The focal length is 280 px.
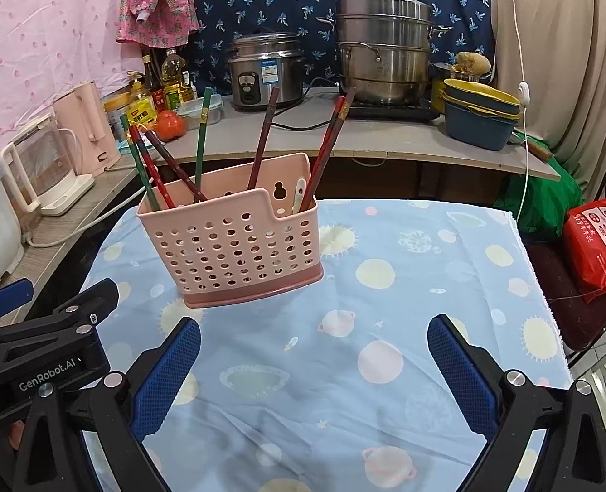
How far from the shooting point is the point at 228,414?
9.30 inches

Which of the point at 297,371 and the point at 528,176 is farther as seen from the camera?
the point at 528,176

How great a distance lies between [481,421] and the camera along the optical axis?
56 mm

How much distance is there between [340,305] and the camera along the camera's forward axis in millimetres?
324

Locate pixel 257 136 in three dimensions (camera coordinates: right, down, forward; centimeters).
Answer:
(-11.9, -28.0, 67.3)

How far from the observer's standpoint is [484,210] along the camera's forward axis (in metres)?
0.435

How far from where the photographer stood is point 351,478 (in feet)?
0.591

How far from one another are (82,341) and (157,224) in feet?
0.640

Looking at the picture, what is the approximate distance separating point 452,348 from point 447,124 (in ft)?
2.389

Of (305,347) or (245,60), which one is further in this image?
(245,60)

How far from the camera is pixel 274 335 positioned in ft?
0.992

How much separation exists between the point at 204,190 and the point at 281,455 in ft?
0.941

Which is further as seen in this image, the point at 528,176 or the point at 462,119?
the point at 528,176

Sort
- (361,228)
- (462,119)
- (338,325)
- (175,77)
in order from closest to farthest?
(338,325), (361,228), (462,119), (175,77)

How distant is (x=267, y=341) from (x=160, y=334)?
0.142 metres

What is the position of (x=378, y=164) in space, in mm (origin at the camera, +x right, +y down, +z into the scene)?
(197, -213, 694)

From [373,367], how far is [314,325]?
0.267 ft

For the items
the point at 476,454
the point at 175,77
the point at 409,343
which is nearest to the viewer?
the point at 476,454

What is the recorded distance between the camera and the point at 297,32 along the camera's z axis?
855mm

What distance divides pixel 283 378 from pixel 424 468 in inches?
6.62

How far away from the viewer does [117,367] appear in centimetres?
27.3

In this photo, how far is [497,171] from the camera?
25.47 inches

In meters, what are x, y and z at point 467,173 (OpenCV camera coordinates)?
(0.457, -0.203, 0.670)
